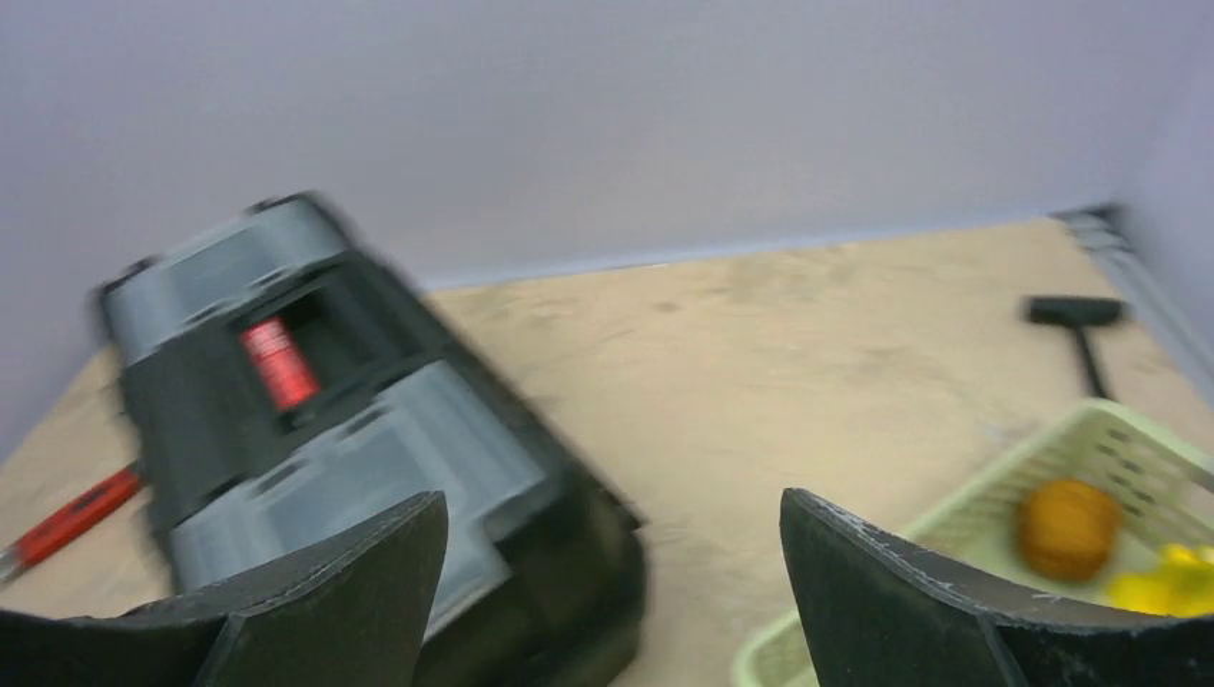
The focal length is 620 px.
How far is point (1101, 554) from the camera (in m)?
0.364
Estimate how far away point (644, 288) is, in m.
0.663
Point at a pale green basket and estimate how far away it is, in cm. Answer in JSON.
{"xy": [1105, 447], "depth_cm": 39.1}
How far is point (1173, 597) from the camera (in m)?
0.317
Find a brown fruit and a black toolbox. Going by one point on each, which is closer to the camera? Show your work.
Brown fruit: at (1068, 511), depth: about 37.8 cm
Black toolbox: at (314, 404), depth: about 32.6 cm
Compare the depths: 32.6 < 37.8
Answer: black toolbox
